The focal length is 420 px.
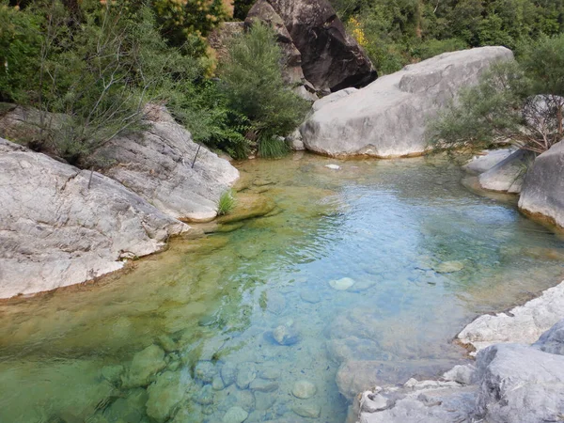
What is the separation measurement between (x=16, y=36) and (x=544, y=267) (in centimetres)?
1005

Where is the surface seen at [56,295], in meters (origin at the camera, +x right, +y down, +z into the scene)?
(-3.12, 1.17, 5.82)

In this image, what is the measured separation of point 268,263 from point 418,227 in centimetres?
331

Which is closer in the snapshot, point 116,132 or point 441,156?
point 116,132

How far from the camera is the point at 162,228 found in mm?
7672

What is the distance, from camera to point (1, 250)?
5.79 metres

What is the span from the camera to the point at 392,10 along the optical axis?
29484 mm

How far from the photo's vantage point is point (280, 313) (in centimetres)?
562

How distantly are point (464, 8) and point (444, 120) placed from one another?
89.5 ft

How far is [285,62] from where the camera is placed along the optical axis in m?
19.0

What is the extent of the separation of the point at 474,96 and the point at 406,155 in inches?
192

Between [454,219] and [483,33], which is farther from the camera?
[483,33]

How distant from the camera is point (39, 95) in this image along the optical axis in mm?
7887

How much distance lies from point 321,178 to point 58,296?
8376mm

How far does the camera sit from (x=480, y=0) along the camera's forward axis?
33312 mm

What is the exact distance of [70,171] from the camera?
7.05 meters

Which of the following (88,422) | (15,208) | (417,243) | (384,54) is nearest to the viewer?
(88,422)

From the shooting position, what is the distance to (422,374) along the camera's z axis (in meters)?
4.12

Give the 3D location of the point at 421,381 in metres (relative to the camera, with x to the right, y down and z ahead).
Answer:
(1.29, 1.57, 3.89)

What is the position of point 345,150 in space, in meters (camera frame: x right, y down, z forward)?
(2.40, -2.29, 15.88)

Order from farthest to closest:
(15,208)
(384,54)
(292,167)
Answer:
(384,54), (292,167), (15,208)

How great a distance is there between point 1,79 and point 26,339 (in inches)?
216

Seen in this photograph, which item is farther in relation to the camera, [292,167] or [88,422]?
[292,167]
